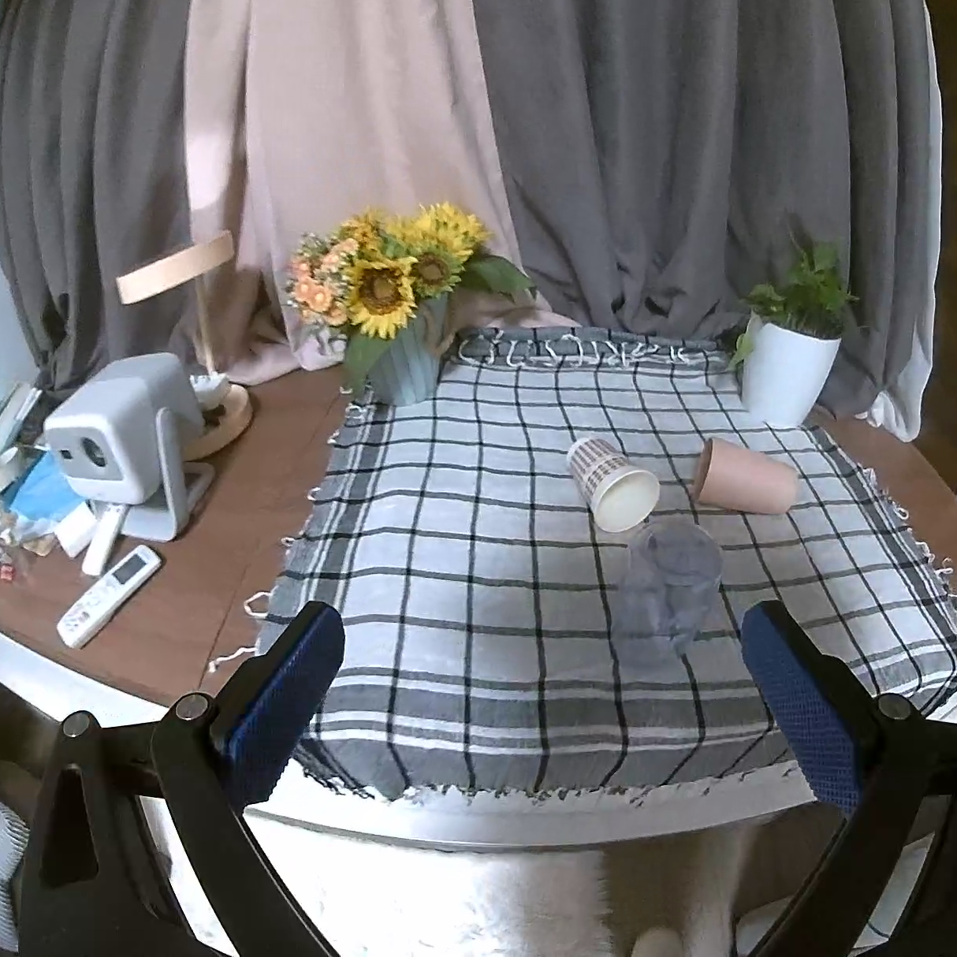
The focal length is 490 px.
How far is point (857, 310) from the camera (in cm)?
60.9
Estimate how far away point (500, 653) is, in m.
0.378
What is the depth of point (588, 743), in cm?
31.7
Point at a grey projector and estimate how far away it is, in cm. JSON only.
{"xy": [131, 437], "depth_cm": 36.5}
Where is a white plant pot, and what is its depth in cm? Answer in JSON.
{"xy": [789, 374], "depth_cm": 59.9}
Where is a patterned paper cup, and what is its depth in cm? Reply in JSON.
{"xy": [613, 485], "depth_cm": 45.4}
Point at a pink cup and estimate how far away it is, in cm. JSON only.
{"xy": [746, 477], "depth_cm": 47.9}
